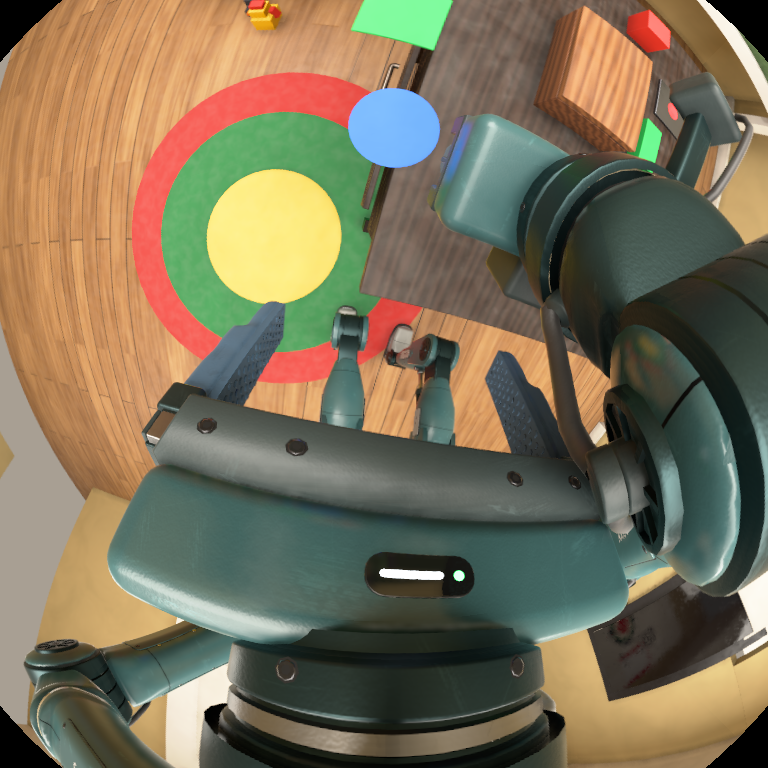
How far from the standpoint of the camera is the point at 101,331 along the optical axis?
1121mm

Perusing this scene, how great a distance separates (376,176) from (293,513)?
0.68 m

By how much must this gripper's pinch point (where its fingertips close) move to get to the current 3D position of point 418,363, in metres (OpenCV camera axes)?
(0.104, -0.043, 0.789)

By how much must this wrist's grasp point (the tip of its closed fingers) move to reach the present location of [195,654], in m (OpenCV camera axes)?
(-0.188, 0.285, 0.016)

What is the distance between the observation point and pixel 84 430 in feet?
4.92

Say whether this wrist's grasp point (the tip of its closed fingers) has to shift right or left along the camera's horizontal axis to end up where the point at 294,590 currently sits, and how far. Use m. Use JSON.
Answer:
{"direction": "left", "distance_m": 0.017}

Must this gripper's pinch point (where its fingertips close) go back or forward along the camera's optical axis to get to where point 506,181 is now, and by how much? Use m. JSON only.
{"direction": "back", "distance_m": 0.072}

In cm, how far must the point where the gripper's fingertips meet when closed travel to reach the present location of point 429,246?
29.4

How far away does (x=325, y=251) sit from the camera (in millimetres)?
1086

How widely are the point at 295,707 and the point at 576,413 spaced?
0.08 metres

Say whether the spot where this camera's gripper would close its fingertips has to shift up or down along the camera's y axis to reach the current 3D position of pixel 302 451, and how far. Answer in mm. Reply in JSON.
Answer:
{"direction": "down", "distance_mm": 35}

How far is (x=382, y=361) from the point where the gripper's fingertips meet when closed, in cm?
127.7

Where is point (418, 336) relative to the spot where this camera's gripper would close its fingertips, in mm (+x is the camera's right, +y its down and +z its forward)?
(154, -196, 1213)

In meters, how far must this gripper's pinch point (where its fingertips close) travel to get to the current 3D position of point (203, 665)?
0.35

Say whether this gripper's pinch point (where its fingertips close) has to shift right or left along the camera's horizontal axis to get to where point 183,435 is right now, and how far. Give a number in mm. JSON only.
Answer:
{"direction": "left", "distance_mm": 46}

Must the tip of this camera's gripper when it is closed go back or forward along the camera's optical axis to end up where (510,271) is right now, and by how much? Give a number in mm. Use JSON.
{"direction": "back", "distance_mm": 34}

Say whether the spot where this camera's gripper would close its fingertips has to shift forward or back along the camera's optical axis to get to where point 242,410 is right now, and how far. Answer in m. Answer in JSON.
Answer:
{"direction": "back", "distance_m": 0.088}

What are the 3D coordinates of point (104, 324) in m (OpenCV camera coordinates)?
(-1.498, -0.319, 1.104)

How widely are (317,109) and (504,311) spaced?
3.366 ft

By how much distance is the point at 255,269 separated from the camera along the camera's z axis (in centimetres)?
109.0
